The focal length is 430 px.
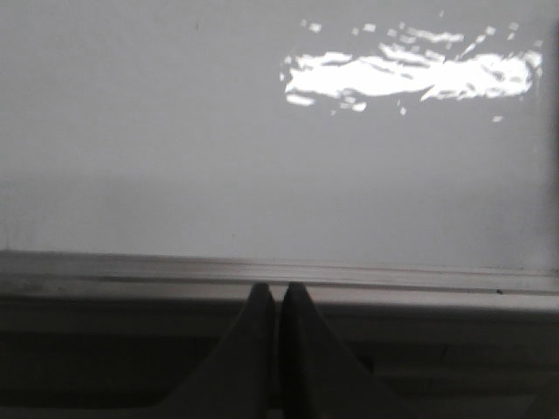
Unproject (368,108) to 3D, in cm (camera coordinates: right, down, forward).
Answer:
(3.9, -3.7, 19.3)

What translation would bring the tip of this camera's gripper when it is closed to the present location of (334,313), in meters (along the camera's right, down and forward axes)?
(0.023, 0.016, 0.058)

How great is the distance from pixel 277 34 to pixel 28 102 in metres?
0.114

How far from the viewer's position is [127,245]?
0.180 m

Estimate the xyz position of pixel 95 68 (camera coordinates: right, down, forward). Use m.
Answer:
(-0.082, -0.055, 0.194)

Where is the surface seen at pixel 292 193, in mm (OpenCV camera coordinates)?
(5, 1, 185)

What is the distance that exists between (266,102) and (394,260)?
0.088 meters

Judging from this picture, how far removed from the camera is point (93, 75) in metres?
0.193

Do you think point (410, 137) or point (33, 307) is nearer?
point (33, 307)

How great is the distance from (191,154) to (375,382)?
0.447 ft

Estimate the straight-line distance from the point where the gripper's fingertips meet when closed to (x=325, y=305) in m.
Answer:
0.063

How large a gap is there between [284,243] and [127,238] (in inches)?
2.57

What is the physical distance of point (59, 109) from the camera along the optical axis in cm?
19.0

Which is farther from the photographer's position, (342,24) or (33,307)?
(342,24)

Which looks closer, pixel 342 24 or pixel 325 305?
pixel 325 305

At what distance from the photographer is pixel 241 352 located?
0.079 metres

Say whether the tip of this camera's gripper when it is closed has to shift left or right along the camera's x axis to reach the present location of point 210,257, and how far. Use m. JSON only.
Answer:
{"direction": "left", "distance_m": 0.029}

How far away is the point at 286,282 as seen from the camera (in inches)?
7.03

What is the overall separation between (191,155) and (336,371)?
0.131 meters

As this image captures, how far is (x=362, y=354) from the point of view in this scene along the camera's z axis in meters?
0.179

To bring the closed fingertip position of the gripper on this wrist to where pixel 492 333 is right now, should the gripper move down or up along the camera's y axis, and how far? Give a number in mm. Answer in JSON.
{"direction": "down", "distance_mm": 23}

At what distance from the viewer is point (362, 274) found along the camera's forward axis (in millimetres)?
180

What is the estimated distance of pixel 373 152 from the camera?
0.189 meters

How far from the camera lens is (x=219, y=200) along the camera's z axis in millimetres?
184

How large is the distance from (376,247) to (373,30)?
0.100 meters
